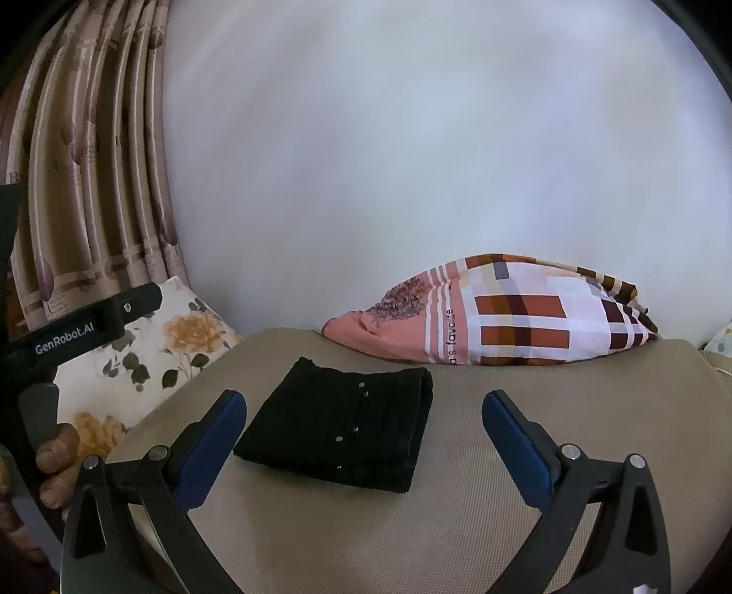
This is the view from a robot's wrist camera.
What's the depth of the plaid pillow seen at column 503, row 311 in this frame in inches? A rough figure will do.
18 inches
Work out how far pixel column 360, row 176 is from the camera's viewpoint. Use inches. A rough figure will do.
29 inches
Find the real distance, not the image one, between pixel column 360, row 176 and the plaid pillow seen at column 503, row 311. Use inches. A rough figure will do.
21 inches
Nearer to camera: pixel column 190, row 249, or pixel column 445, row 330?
Pixel column 445, row 330
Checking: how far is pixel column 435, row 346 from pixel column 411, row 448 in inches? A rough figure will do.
9 inches
